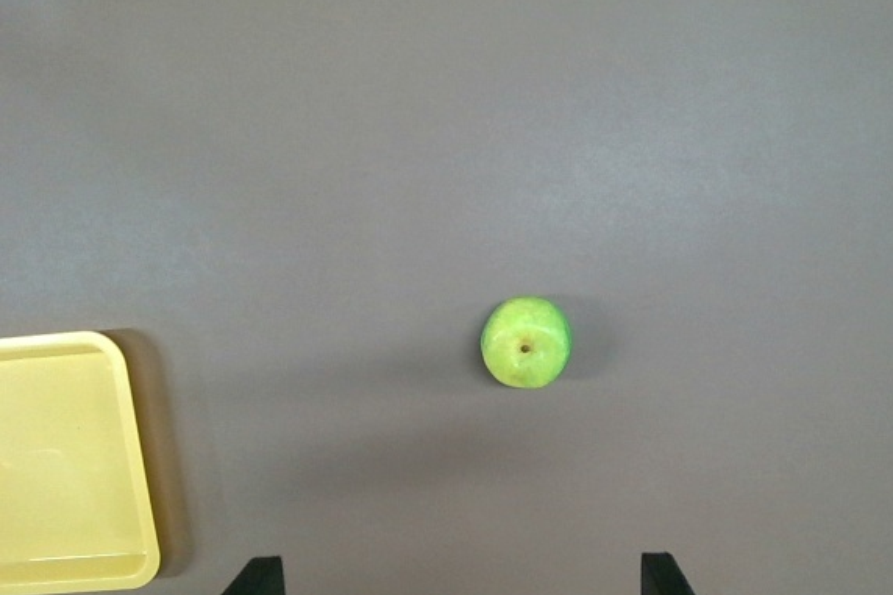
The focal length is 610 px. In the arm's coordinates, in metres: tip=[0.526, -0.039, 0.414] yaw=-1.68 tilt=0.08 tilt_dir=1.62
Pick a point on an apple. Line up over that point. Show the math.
Apple: at (526, 342)
Spot straight below the gripper: (521, 362)
Offset right in the image ≈ 0.004 m
Offset up in the image ≈ 0.018 m
Image right, in the arm's axes = (cos(yaw), sin(yaw)) = (cos(-1.68), sin(-1.68)) = (-0.109, -0.994)
Image up, in the arm's axes = (-sin(yaw), cos(yaw)) = (0.994, -0.109)
Move = offset right × image right + offset up × image up = 0.004 × (-0.109, -0.994) + 0.018 × (0.994, -0.109) = (0.017, -0.006) m
Target = tip + move = (0.526, -0.039) + (0.017, -0.006) = (0.543, -0.045) m
Length of the move = √(0.017² + (-0.006)²) = 0.018 m
Lined up already (within 0.02 m)? 0.018 < 0.02, so yes
